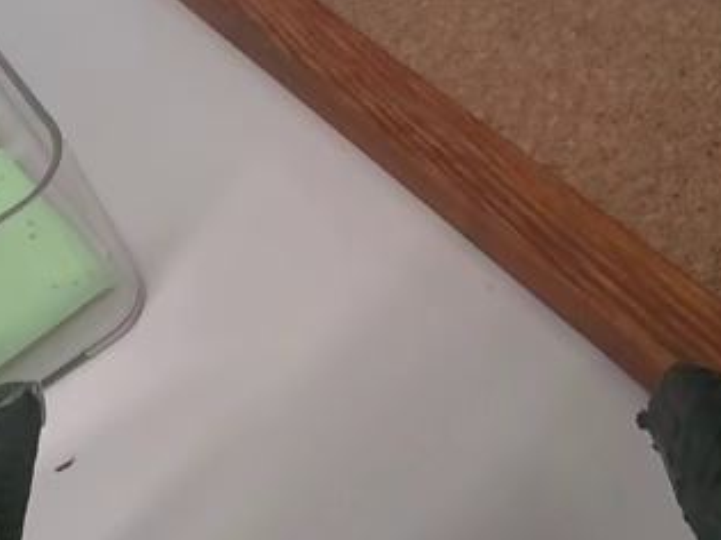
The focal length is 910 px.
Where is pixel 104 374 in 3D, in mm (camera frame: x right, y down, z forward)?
(-59, 24, 202)

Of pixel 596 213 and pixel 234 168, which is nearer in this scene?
pixel 596 213

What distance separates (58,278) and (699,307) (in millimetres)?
134

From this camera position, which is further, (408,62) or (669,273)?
(408,62)

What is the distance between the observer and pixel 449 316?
0.658ft

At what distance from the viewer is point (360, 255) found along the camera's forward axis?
0.21m

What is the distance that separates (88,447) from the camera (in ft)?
0.64

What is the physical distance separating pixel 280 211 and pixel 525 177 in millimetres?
59

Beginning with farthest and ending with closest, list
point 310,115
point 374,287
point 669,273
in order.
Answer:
point 310,115, point 374,287, point 669,273

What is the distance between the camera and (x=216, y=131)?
23.6 centimetres

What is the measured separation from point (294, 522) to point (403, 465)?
2.5 centimetres

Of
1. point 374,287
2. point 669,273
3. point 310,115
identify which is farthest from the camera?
point 310,115

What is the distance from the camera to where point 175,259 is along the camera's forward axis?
21.7 cm

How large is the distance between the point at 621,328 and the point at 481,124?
0.06 m

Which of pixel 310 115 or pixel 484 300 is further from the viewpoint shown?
pixel 310 115

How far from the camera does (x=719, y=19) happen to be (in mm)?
222

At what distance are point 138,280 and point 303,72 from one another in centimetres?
6.7

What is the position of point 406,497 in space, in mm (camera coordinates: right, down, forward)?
(9, 46, 179)

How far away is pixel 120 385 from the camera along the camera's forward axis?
0.659ft

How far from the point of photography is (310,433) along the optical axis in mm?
190

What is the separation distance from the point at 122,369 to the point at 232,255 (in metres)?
0.04

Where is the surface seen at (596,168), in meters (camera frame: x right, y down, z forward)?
(0.051, -0.022, 0.202)

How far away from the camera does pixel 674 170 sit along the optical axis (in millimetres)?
199
